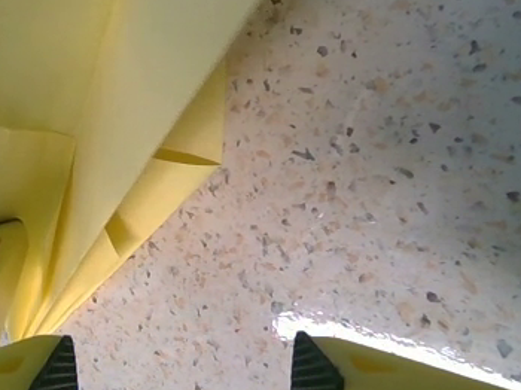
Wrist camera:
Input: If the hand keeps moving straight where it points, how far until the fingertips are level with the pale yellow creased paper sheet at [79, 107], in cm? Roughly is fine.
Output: Approx. 7 centimetres.
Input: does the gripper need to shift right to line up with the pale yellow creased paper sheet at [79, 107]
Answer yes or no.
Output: no
